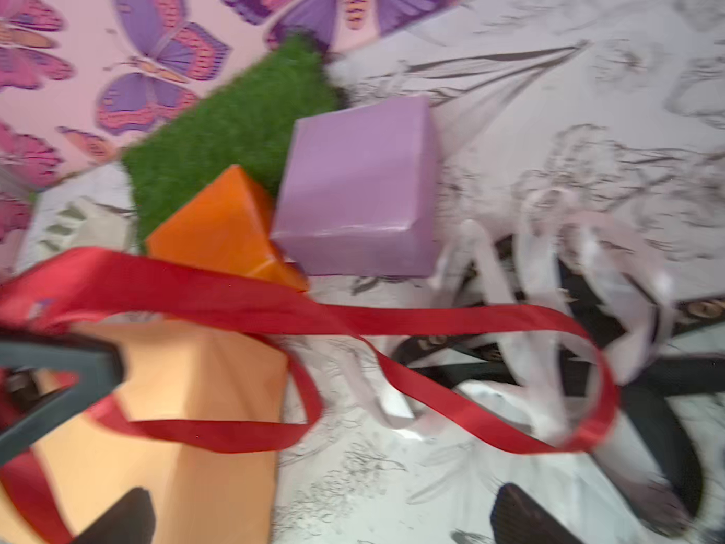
[request] If this photo were printed mirror-reversed across a two-page spread, which page would the orange box located at <216, 236> be on, right or left?
[reply] Right
[request] With the gripper at the image centre, which of its sides is more likely to bump the orange box located at <216, 236>, right or left?
[reply] Left
